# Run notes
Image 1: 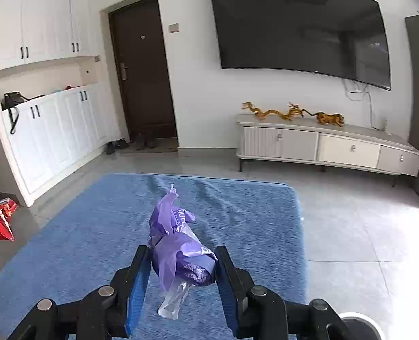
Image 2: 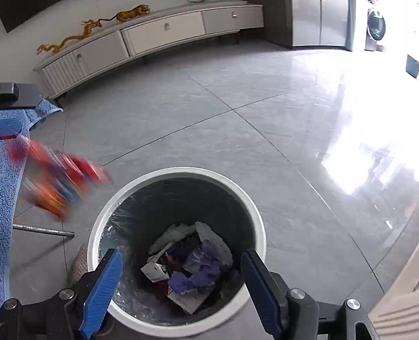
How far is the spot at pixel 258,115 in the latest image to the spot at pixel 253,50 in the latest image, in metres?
0.94

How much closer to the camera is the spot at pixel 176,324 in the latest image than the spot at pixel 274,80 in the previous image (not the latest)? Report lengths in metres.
1.35

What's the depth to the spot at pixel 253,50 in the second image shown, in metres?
1.45

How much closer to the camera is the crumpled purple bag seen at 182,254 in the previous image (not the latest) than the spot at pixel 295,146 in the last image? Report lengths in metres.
0.63

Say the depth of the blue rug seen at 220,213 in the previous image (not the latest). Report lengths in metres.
0.44

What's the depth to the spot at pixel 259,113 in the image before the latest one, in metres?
1.61

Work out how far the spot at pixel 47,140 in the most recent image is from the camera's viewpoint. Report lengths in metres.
0.97

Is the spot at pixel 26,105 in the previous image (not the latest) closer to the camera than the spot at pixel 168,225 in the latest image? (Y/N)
N

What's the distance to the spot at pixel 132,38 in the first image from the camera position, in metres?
2.17

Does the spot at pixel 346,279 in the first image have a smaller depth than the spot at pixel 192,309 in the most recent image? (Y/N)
N

